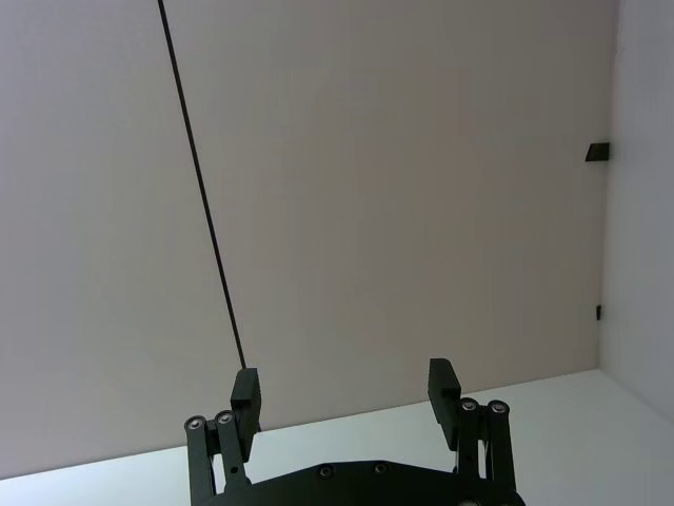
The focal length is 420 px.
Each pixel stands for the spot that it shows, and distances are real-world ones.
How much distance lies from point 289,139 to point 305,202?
63 millimetres

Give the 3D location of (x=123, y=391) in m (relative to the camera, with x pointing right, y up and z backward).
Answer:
(-0.230, -0.150, -0.448)

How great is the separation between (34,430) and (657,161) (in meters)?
0.69

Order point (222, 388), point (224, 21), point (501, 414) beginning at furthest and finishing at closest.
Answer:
point (222, 388), point (224, 21), point (501, 414)

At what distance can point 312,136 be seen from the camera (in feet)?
1.30

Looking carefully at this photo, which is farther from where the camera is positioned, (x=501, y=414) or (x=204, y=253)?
(x=204, y=253)

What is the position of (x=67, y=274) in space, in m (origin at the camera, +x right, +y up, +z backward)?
(-0.265, -0.021, -0.409)

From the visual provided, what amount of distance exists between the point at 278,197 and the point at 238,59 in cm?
12.9

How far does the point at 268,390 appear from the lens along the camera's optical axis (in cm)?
46.6

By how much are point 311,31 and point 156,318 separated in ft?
1.05

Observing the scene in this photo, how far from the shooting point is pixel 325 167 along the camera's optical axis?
40.5 centimetres

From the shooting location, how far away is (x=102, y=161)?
38.4cm

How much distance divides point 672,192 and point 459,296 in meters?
0.21

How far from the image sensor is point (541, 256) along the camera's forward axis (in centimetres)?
45.4

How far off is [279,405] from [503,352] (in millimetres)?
267

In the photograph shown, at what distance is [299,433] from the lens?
0.47 meters

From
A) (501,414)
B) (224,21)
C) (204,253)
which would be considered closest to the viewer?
(501,414)

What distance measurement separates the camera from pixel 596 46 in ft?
1.31

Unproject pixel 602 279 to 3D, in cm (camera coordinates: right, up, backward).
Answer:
(30.6, -3.0, -47.0)

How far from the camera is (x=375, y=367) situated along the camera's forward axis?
18.55 inches

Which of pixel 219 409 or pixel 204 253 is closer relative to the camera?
pixel 204 253

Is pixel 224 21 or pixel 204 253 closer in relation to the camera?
pixel 224 21

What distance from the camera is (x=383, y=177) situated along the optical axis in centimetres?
41.3
